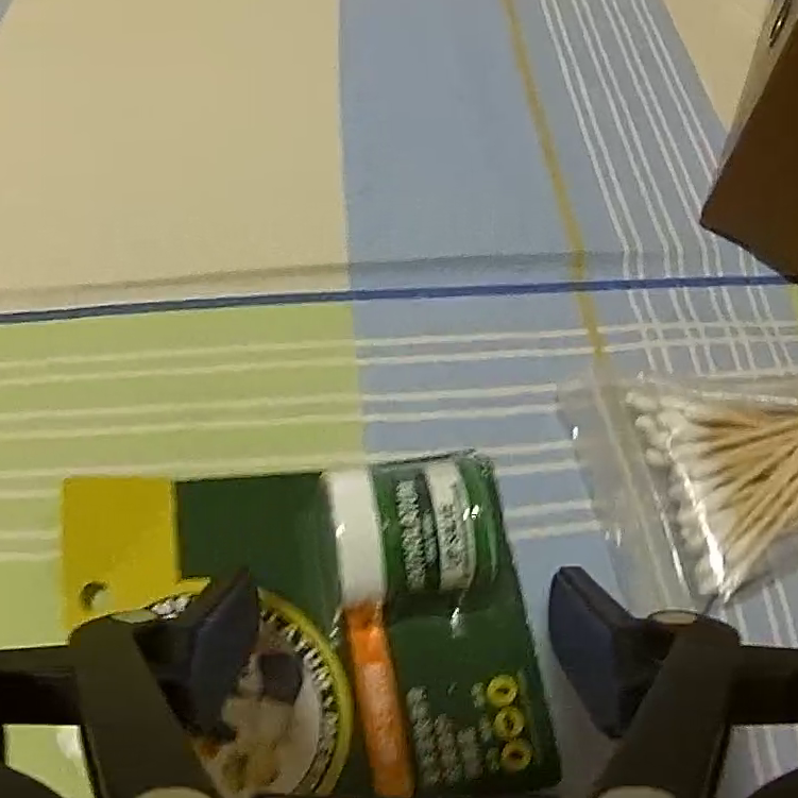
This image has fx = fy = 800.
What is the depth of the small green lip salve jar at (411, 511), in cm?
17.6
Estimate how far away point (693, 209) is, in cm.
25.5
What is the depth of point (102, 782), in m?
0.063
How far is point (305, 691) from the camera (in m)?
0.171
